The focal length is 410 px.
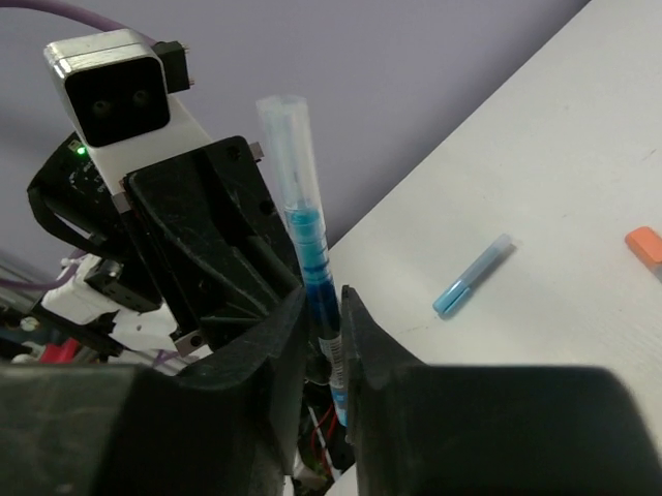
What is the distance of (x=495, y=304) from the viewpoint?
432 millimetres

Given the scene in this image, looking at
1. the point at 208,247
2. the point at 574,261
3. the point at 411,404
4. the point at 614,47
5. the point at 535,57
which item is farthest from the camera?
the point at 535,57

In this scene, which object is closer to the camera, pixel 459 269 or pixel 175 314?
pixel 175 314

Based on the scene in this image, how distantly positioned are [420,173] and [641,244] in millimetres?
363

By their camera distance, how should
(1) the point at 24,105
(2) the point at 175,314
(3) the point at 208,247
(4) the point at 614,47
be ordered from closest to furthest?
(3) the point at 208,247 → (2) the point at 175,314 → (1) the point at 24,105 → (4) the point at 614,47

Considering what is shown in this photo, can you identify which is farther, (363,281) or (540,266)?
(363,281)

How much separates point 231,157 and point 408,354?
143 millimetres

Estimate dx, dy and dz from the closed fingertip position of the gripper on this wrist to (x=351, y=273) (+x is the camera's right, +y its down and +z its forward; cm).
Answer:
(2.3, 2.5, 47.7)

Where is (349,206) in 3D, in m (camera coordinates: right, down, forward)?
(0.016, -0.070, 0.733)

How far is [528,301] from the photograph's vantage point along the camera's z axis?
1.346 feet

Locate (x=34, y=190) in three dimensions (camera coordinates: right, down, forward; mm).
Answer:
(-175, -31, 230)

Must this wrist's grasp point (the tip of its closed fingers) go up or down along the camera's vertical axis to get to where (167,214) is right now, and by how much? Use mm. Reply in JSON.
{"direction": "up", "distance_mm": 32}

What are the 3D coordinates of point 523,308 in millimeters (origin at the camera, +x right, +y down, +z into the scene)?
(186, 64, 408)

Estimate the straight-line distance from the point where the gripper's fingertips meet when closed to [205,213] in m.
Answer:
0.072

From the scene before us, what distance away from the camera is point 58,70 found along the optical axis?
0.161 metres

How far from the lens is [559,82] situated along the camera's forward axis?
23.17 inches

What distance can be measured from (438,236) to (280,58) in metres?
0.346

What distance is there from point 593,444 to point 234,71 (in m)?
0.636

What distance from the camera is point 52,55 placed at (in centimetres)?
16.5

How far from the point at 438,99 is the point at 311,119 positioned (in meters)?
0.229

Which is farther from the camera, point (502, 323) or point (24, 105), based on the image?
point (24, 105)

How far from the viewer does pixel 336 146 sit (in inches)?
26.76

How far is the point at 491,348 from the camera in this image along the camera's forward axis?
1.323 ft

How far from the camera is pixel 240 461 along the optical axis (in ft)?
0.198

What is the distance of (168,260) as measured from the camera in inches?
7.19

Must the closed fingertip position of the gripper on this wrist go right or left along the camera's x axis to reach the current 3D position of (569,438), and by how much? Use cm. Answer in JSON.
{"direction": "right", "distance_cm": 2.3}

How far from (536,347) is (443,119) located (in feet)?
1.550
